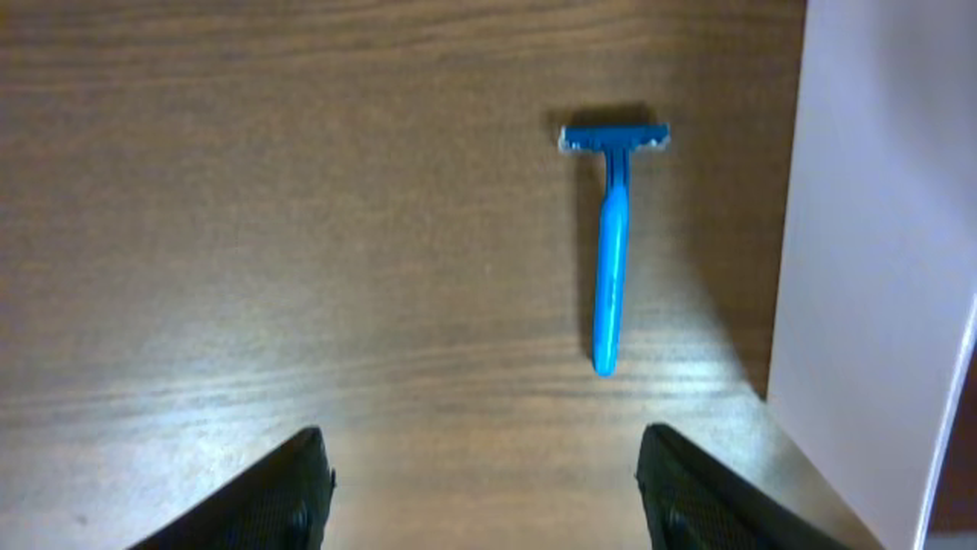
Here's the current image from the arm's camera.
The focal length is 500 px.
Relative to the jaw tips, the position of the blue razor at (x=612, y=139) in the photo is higher.
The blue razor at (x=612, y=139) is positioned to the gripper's right.
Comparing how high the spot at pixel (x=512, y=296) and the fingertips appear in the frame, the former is higher.
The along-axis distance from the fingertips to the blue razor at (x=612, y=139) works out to 129 mm.
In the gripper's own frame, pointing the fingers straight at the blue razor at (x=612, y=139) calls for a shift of 49 mm to the right and 34 mm up.
